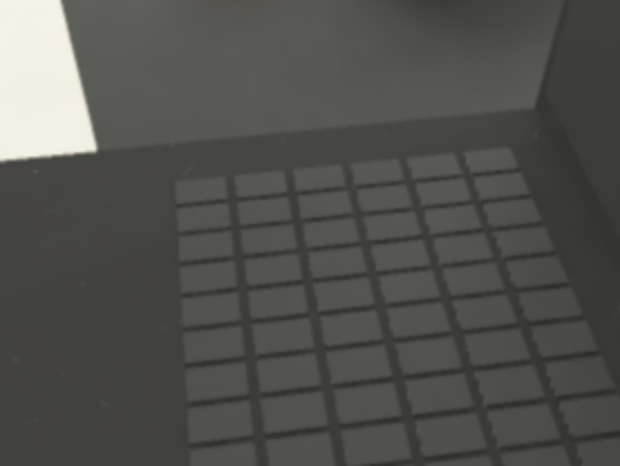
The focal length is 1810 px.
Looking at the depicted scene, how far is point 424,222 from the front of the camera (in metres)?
0.568

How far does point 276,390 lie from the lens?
49.0 cm

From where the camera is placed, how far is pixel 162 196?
1.958 ft

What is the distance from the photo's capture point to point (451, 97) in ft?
2.226

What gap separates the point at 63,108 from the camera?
693 millimetres

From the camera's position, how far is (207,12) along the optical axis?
2.527 ft

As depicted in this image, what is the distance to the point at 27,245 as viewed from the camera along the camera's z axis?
0.574 m

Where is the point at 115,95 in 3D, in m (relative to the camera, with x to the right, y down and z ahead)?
(-0.073, -0.052, 0.700)

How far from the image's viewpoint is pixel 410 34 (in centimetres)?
73.5

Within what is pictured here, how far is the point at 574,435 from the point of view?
0.460 m
